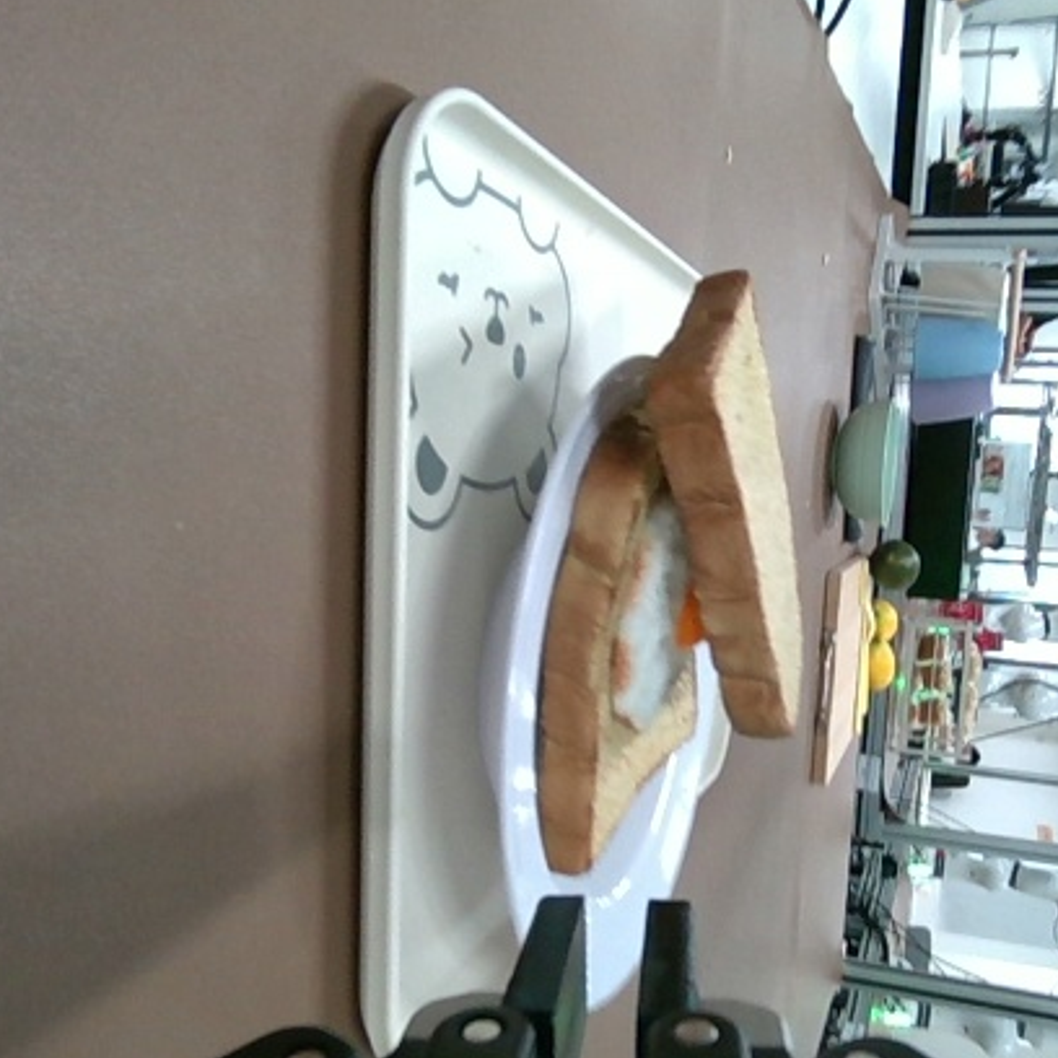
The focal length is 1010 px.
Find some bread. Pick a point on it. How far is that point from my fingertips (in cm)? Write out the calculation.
Where the fingertips would meet: at (616, 993), depth ≈ 16.4 cm
Bread: at (709, 405), depth ≈ 27.5 cm
Ahead = object depth − fingertip depth = 27.5 − 16.4 = 11.1 cm
Right of the fingertips ≈ 1.8 cm
Down from the fingertips ≈ -11.9 cm
Distance = √(ahead² + right² + down²) = √(11.1² + 1.8² + (-11.9)²) = 16.4 cm
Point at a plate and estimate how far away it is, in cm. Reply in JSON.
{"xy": [639, 867], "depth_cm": 39.5}
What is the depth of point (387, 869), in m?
0.256
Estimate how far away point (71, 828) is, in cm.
17.2
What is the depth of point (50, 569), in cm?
16.4
